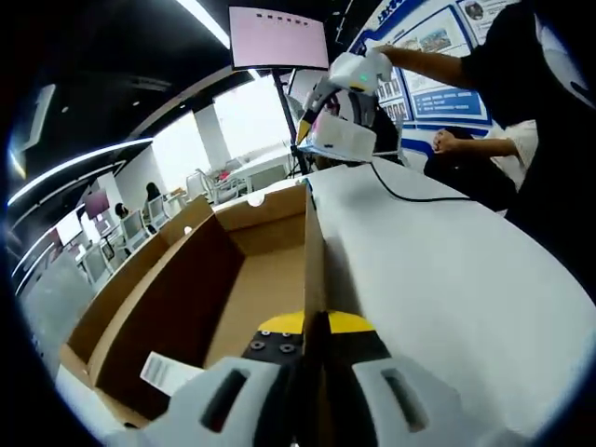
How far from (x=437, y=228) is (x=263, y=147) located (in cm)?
384.9

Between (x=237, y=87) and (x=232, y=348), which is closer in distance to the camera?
(x=232, y=348)

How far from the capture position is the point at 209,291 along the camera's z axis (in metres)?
0.214

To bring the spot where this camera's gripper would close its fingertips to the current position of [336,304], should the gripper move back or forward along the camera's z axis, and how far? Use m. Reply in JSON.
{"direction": "forward", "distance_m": 0.068}

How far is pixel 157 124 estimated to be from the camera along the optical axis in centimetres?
303.9

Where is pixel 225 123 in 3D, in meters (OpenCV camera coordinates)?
(-1.709, -2.107, 3.359)

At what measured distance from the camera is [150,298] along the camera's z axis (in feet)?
0.428

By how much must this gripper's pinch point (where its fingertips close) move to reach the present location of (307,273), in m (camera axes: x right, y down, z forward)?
(0.001, -0.018, 0.008)

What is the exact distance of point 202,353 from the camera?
0.153 m

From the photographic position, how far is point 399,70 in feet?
7.568

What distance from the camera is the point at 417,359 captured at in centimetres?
11.1

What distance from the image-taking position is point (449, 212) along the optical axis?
0.268 meters

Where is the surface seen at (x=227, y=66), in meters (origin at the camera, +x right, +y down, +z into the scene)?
(-1.436, -2.809, 2.362)

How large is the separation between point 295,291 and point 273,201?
0.130 meters

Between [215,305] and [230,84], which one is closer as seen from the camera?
[215,305]

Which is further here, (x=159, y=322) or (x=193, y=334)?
(x=193, y=334)

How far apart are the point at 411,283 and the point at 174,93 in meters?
4.192

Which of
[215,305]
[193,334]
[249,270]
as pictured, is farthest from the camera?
[249,270]

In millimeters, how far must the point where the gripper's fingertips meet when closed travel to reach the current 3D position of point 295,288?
101

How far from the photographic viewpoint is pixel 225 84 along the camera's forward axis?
9.728 feet

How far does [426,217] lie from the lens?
0.911ft

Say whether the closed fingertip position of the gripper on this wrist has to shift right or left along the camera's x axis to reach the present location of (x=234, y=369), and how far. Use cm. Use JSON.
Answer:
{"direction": "left", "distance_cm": 2.5}

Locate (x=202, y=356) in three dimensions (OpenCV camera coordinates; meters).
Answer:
(-0.112, 0.136, 0.150)

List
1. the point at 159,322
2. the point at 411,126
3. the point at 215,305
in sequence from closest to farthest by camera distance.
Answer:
the point at 159,322 < the point at 215,305 < the point at 411,126

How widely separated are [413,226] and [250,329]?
0.846 ft

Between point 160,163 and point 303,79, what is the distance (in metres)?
3.806
